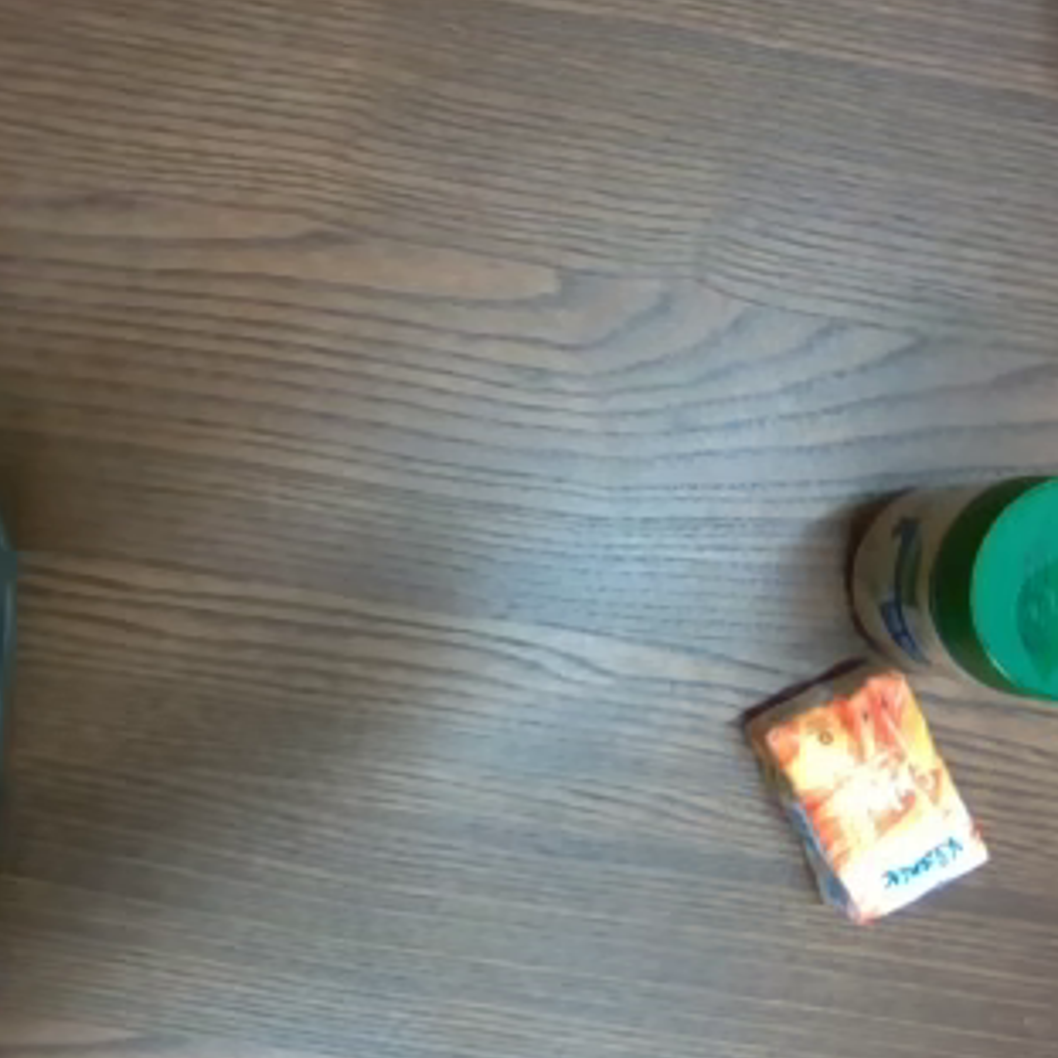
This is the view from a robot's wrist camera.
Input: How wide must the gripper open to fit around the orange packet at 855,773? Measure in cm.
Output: ~5.2 cm
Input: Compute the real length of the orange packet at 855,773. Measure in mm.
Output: ~79 mm
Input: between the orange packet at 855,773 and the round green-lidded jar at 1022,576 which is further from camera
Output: the orange packet
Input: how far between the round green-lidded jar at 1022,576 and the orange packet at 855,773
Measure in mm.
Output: ~89 mm
